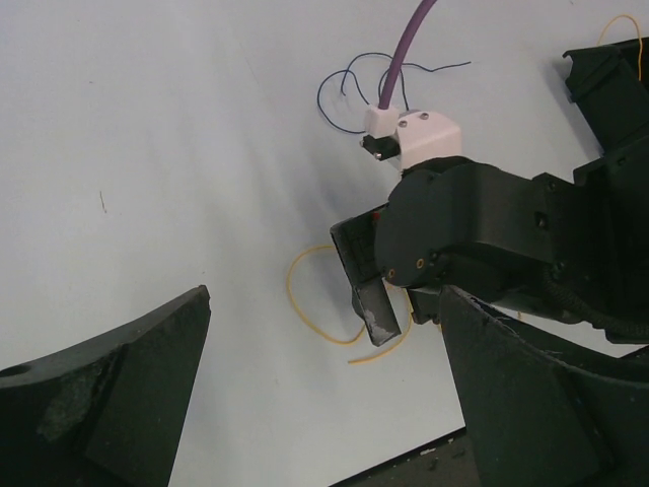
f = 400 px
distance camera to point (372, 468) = 13.6 in
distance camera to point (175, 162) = 16.0 in
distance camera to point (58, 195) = 14.9 in
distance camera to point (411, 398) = 14.5 in
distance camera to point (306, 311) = 15.0 in
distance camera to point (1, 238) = 14.1 in
